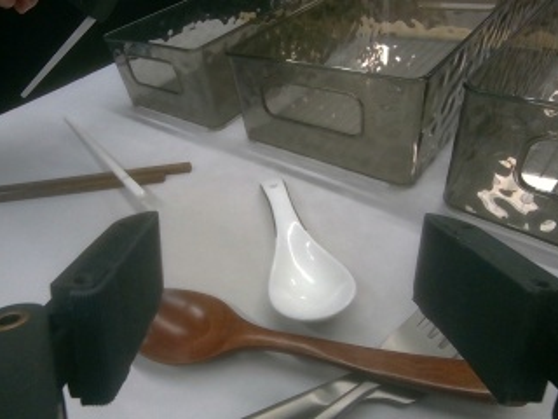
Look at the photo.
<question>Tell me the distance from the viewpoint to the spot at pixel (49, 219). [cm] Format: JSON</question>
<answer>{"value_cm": 29}</answer>
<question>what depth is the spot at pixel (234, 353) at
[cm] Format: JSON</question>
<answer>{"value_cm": 18}</answer>
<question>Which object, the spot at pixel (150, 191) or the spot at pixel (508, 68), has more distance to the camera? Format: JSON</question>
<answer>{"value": "spot at pixel (150, 191)"}</answer>
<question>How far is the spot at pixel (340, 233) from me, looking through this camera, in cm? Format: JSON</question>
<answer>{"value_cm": 24}</answer>
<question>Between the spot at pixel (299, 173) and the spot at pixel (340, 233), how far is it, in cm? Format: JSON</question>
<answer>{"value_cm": 7}</answer>
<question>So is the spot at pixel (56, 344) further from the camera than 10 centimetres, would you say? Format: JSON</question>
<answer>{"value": false}</answer>
